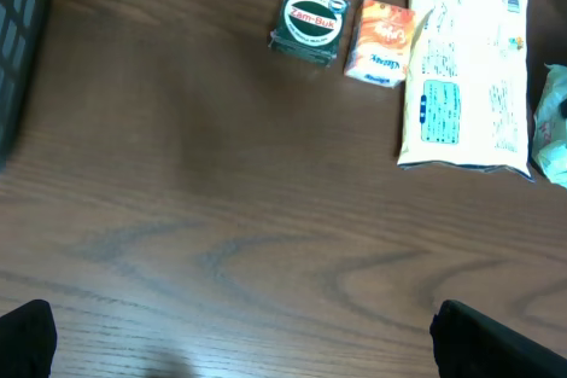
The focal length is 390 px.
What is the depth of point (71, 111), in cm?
35.1
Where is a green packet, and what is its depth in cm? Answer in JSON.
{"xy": [305, 35], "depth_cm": 36.0}
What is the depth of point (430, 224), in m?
0.375
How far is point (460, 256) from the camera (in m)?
0.375
